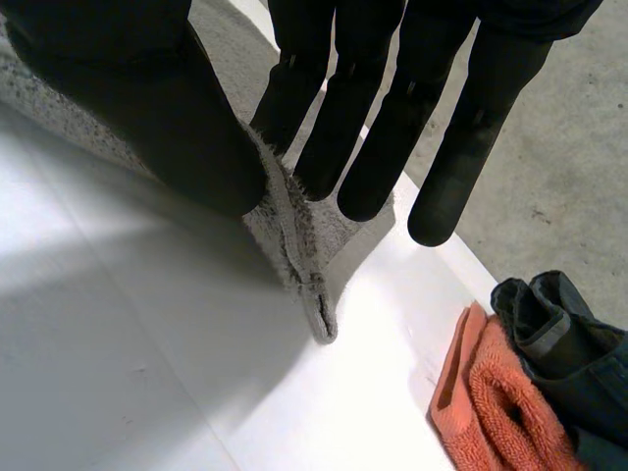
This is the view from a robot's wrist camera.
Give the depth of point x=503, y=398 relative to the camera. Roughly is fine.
23 cm
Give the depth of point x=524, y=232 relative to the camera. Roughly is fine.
57 cm
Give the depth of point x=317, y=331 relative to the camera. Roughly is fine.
20 cm
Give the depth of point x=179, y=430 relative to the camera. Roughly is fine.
12 cm
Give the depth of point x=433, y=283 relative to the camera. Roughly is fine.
38 cm
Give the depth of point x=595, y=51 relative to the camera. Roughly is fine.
49 cm
